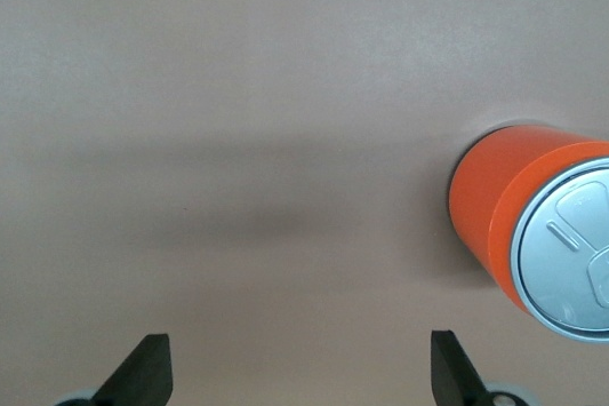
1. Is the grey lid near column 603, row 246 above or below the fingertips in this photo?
Above
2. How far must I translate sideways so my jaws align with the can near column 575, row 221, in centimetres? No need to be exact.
22 cm to the right
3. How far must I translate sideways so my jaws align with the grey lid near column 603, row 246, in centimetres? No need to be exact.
24 cm to the right
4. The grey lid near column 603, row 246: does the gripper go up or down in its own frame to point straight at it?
Down
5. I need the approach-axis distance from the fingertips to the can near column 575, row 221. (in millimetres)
About 200 mm
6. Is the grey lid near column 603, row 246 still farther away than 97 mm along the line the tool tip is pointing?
Yes
